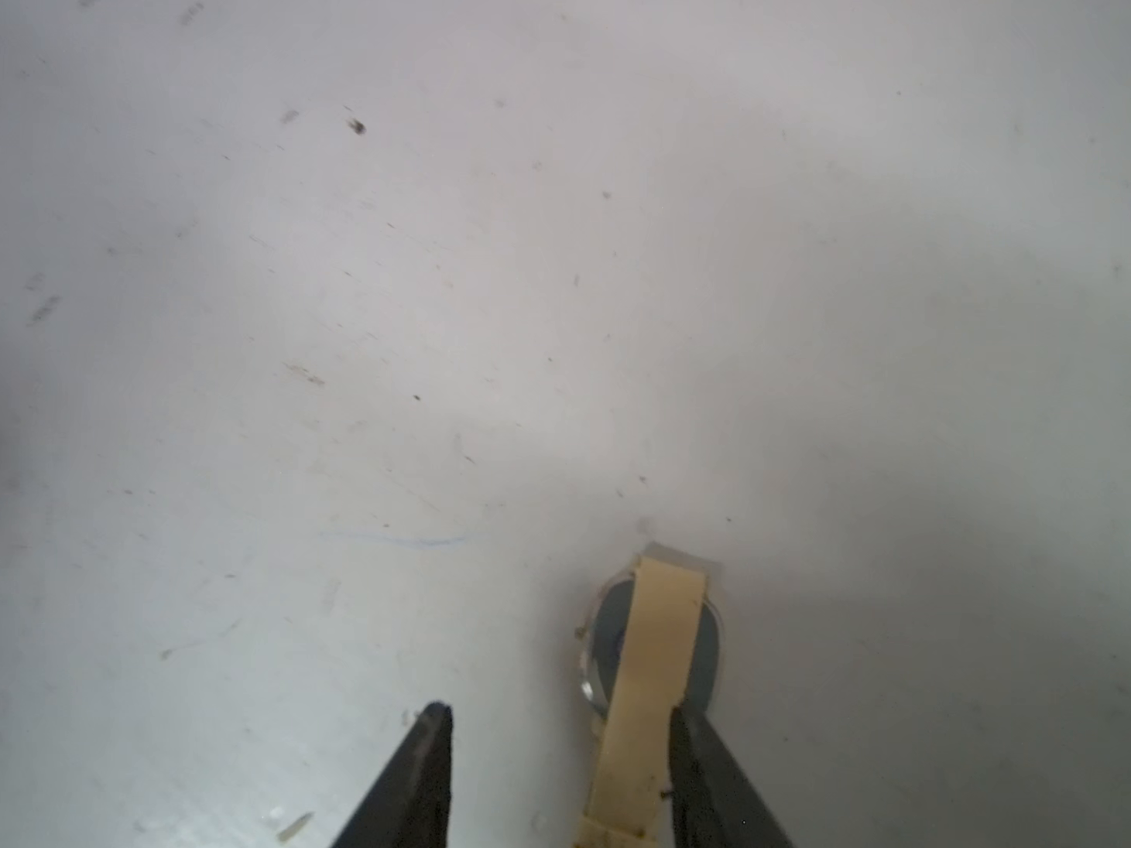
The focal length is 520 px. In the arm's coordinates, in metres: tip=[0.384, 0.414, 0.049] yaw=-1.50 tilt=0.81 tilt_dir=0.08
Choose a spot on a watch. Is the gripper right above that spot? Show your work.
Watch: pixel (650, 657)
Where the gripper would land: (566, 706)
Offset right in the image ≈ 0.020 m
Offset up in the image ≈ 0.011 m
Image right, in the arm's axes = (cos(yaw), sin(yaw)) = (cos(-1.50), sin(-1.50)) = (0.071, -0.997)
Image up, in the arm's axes = (-sin(yaw), cos(yaw)) = (0.997, 0.071)
Move = offset right * image right + offset up * image up = 0.020 * (0.071, -0.997) + 0.011 * (0.997, 0.071) = (0.012, -0.019) m
Goal = tip + move = (0.384, 0.414) + (0.012, -0.019) = (0.396, 0.395) m
Distance to move = sqrt(0.012^2 + (-0.019)^2) = 0.022 m
Lined up (within 0.02 m)? 0.022 >= 0.02, so no
